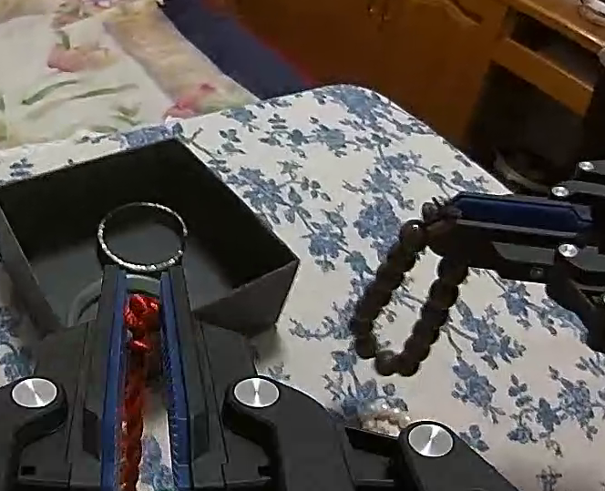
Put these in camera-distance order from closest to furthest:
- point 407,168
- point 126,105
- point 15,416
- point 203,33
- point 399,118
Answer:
point 15,416 → point 407,168 → point 399,118 → point 126,105 → point 203,33

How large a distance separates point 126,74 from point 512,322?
0.917 m

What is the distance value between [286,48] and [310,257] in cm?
165.0

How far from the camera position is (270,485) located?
0.244 ft

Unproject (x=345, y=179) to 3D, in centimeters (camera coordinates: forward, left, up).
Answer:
(46.4, -3.6, 5.3)

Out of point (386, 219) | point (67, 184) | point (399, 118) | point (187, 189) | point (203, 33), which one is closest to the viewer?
point (67, 184)

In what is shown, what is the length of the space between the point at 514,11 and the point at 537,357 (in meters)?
1.185

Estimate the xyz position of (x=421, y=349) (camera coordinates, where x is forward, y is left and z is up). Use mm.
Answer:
(250, -55, -48)

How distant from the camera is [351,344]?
13.52 inches

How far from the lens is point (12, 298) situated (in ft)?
0.976

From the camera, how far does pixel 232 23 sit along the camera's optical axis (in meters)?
1.284

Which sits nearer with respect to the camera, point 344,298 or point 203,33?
point 344,298

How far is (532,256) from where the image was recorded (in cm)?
19.2

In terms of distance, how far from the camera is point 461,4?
136.5 cm

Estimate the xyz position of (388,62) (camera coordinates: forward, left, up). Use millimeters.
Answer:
(1611, -275, 529)

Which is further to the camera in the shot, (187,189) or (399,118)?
(399,118)

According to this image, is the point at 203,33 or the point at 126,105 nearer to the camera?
the point at 126,105

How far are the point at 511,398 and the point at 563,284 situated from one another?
185 mm

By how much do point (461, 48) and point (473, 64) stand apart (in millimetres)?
54

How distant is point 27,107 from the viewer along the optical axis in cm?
89.6

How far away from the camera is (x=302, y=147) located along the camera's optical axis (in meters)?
0.483

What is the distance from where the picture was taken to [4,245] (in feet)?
0.938

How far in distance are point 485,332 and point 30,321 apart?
0.293 m
